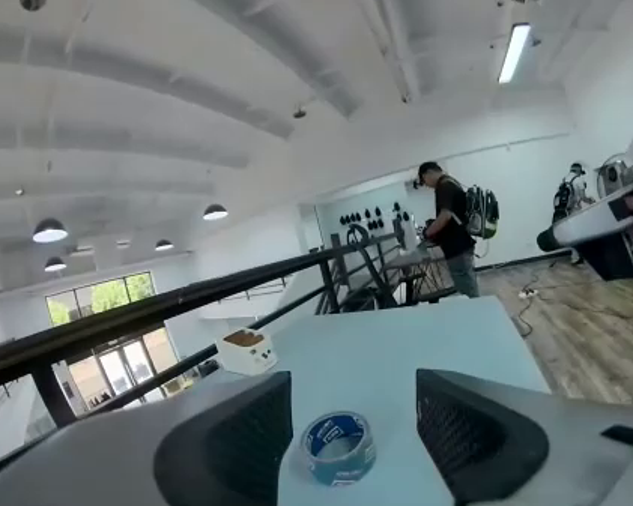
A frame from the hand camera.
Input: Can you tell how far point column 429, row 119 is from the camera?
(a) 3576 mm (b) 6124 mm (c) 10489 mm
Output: (a) 3576 mm
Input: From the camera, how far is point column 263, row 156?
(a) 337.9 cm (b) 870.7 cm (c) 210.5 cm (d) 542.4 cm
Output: (d) 542.4 cm
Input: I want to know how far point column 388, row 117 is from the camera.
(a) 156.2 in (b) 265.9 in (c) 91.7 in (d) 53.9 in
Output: (a) 156.2 in
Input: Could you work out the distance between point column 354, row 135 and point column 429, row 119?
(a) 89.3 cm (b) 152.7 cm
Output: (b) 152.7 cm
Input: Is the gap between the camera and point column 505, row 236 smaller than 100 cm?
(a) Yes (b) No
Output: (b) No
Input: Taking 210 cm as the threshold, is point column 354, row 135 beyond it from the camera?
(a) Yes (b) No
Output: (a) Yes
